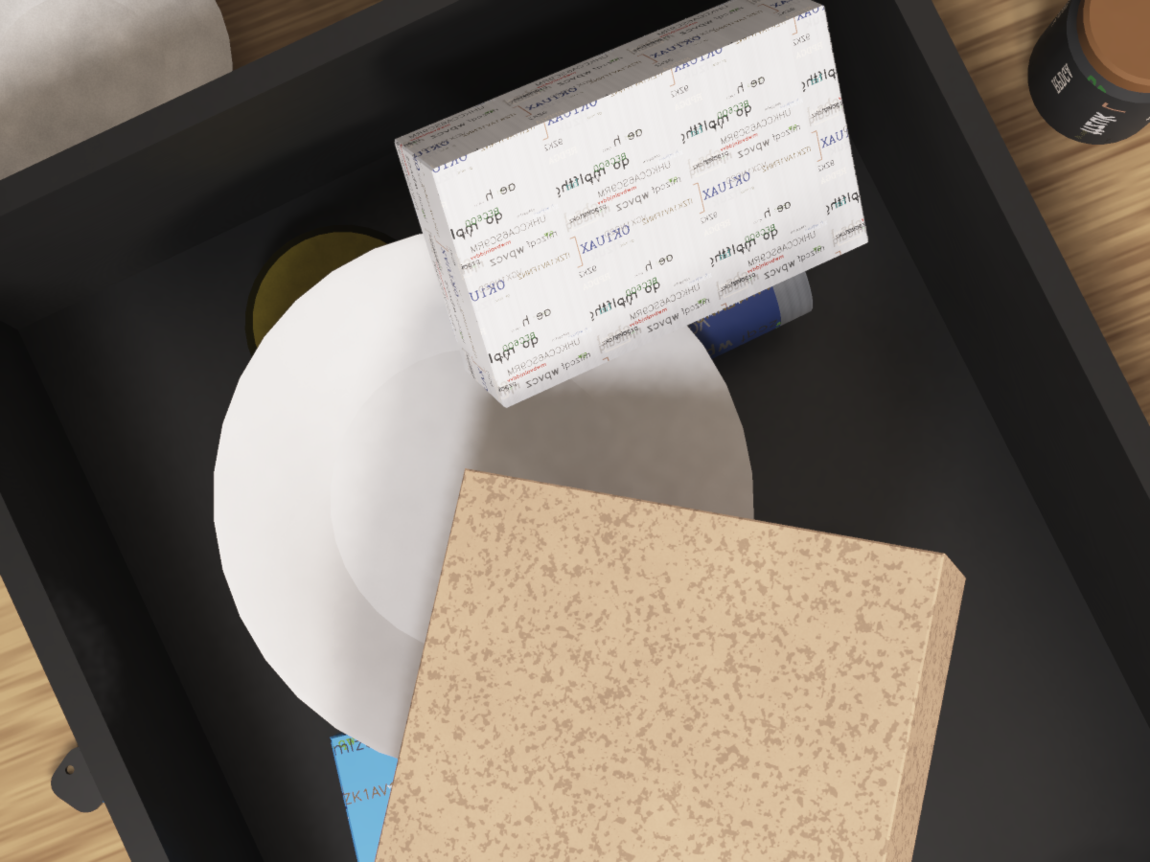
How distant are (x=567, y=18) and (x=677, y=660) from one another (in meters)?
0.290

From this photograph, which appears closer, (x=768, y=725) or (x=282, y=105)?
(x=768, y=725)

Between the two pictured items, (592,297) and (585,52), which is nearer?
(592,297)

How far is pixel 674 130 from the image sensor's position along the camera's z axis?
2.509 ft

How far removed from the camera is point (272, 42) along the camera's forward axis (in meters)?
0.940

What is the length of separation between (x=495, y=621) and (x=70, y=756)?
265mm

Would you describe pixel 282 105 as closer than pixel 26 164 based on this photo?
Yes

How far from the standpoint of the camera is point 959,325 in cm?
90.0

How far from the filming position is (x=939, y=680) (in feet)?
2.402

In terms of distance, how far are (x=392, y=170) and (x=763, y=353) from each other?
186 millimetres

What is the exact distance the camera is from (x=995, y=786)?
2.970 ft

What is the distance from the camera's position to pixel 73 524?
0.846 metres

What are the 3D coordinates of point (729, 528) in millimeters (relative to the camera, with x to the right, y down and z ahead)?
(54, 34, 722)

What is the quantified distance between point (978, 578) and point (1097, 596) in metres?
0.053

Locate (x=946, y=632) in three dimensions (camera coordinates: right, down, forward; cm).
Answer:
(13.1, 7.1, 72.9)

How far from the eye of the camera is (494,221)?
0.747 m

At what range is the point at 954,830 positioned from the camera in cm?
90.3
